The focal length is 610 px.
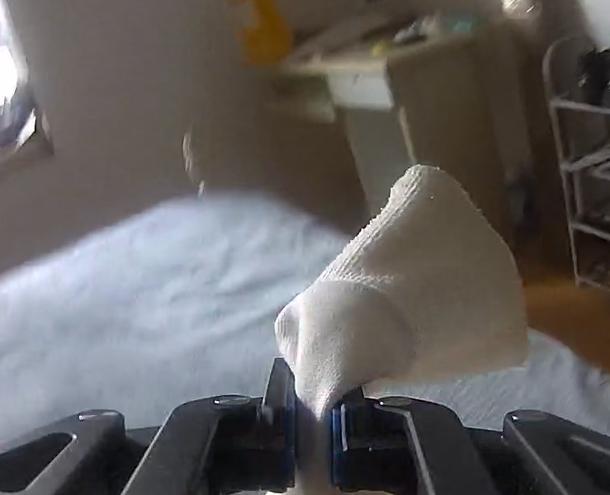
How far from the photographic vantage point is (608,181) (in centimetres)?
133.4

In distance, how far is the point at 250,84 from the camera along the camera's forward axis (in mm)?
2038

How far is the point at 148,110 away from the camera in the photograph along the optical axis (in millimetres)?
1955

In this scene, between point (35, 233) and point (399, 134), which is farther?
point (35, 233)

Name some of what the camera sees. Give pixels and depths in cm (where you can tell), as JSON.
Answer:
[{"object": "white sleeve cuff", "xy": [416, 287]}, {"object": "bed", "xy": [69, 320], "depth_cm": 100.5}]

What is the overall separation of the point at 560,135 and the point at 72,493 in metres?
1.490

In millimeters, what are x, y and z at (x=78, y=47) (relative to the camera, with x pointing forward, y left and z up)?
(1817, 726, 635)

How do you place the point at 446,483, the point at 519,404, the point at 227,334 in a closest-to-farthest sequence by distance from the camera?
the point at 446,483 < the point at 519,404 < the point at 227,334

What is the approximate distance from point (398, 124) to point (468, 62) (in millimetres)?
253

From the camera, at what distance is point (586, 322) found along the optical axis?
140.2cm

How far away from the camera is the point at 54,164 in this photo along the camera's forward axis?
6.193 feet

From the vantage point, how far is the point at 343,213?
217.9cm

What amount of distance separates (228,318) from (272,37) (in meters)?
1.268

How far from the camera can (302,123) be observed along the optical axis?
2.101 meters

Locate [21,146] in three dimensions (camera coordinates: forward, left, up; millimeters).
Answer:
(1977, 989, 345)

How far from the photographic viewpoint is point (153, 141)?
1.987 m

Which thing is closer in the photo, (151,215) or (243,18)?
(151,215)

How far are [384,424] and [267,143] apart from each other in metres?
2.051
